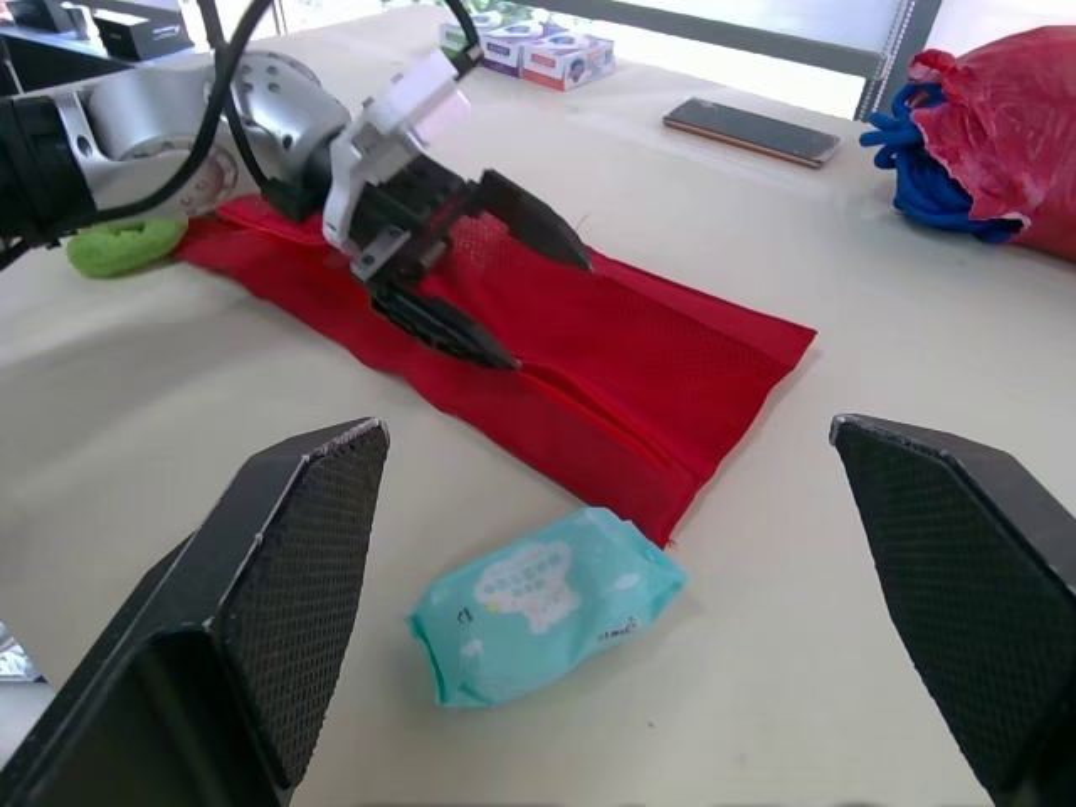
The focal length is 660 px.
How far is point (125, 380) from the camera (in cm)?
35.1
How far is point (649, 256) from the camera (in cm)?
43.7
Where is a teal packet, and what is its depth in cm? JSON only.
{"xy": [516, 617], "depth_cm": 23.5}
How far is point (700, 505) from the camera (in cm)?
29.2
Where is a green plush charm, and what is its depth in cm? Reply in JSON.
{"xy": [106, 251], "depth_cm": 40.6}
